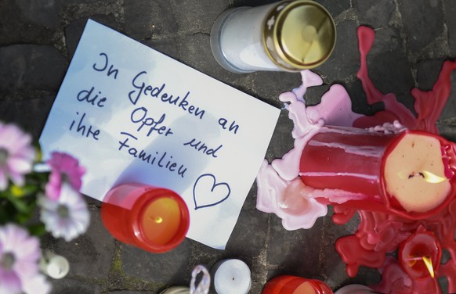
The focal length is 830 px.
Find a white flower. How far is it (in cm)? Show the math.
Position in the image: (65, 213)
Opposite edges: (62, 184), (74, 238)
Apparent size = √((74 - 62)² + (238 - 184)²) = 55 px
Real size ≈ 4.2 cm
Distance from the camera = focal length · real size / apparent size = 830 · 4.2 / 55 = 63.4 cm
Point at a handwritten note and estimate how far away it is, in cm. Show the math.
Position in the image: (160, 128)
Opposite edges: (66, 77), (251, 182)
Apparent size = √((251 - 66)² + (182 - 77)²) = 213 px
Real size ≈ 21.7 cm
Distance from the camera = focal length · real size / apparent size = 830 · 21.7 / 213 = 84.6 cm
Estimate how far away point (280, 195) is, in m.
0.888
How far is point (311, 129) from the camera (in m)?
0.894
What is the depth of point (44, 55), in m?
0.803
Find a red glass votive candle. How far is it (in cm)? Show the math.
Position in the image: (146, 216)
Opposite edges: (102, 203), (187, 228)
Apparent size = √((187 - 102)² + (228 - 203)²) = 89 px
Real size ≈ 8.4 cm
Distance from the camera = focal length · real size / apparent size = 830 · 8.4 / 89 = 78.3 cm
